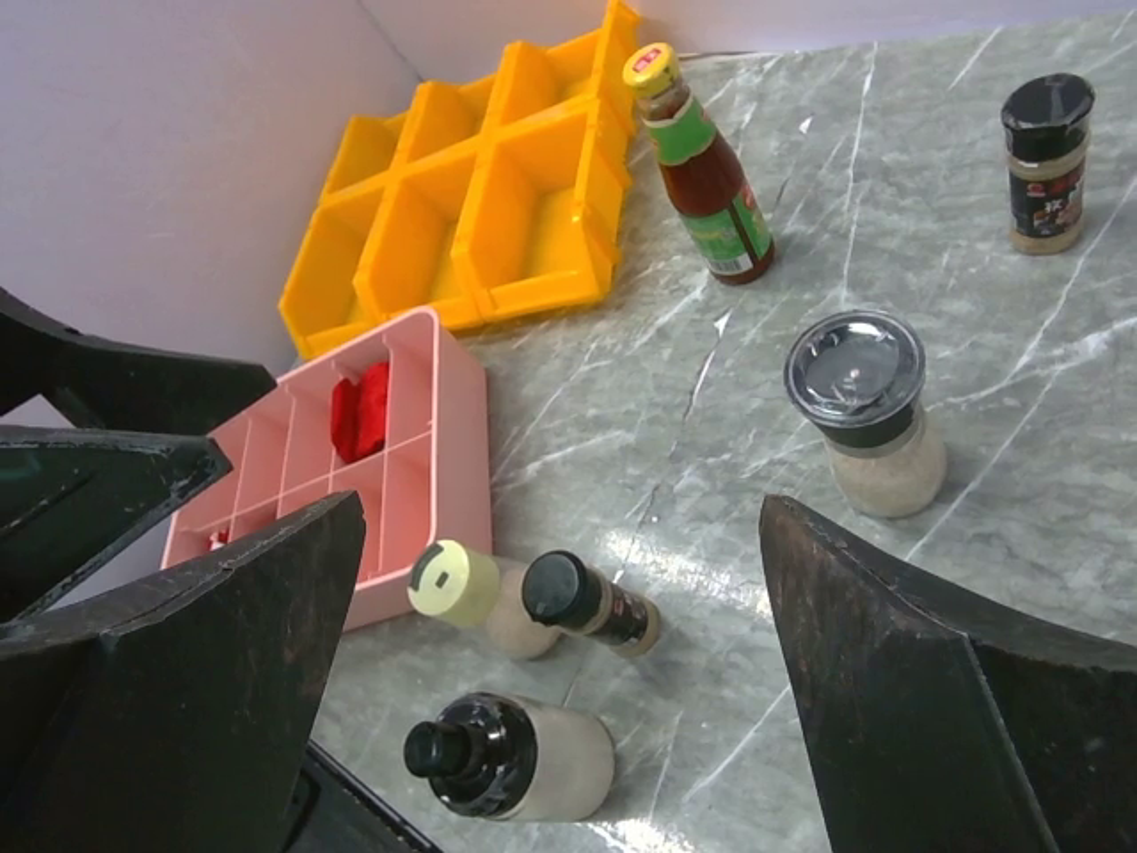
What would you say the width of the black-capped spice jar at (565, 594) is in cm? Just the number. 3.3
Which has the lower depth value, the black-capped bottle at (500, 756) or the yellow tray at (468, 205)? black-capped bottle
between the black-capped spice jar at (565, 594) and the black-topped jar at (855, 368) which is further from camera black-capped spice jar
